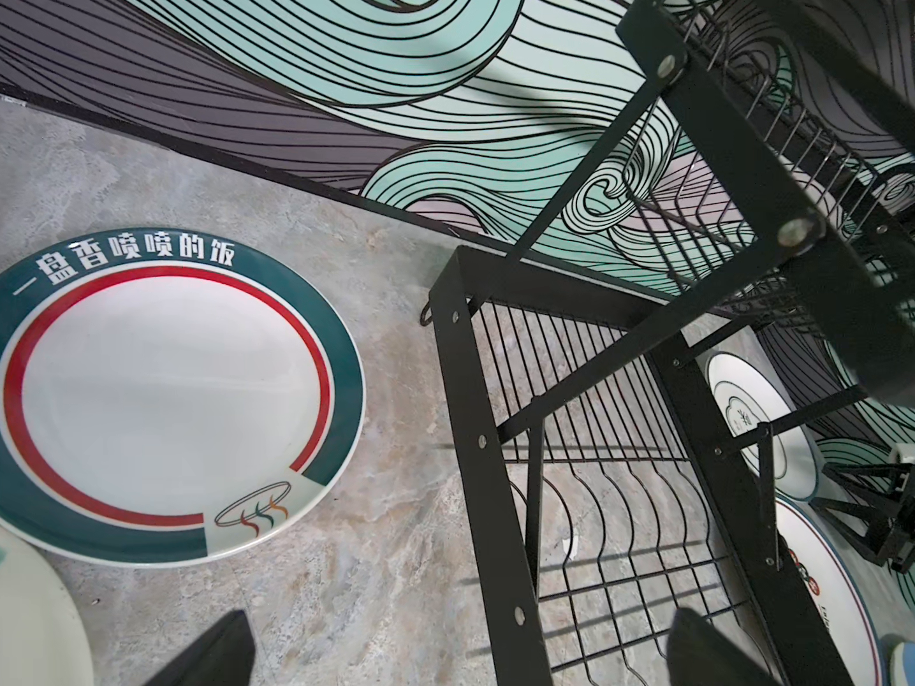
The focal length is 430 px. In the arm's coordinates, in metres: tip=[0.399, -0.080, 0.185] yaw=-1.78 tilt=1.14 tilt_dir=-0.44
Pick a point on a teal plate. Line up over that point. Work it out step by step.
Teal plate: at (147, 410)
Spot straight below the gripper: (307, 668)
Error right in the image ~ -0.110 m
Error up in the image ~ 0.110 m
Image right, in the arm's axes = (cos(yaw), sin(yaw)) = (cos(-1.78), sin(-1.78)) = (-0.208, -0.978)
Image up, in the arm's axes = (-sin(yaw), cos(yaw)) = (0.978, -0.208)
Move = error right * image right + error up * image up = -0.110 * (-0.208, -0.978) + 0.110 * (0.978, -0.208) = (0.130, 0.085) m
Target = tip + move = (0.399, -0.080) + (0.130, 0.085) = (0.529, 0.005) m
Length of the move = sqrt(0.130**2 + 0.085**2) = 0.155 m
Lined up to begin with (within 0.02 m)? 0.155 >= 0.02, so no
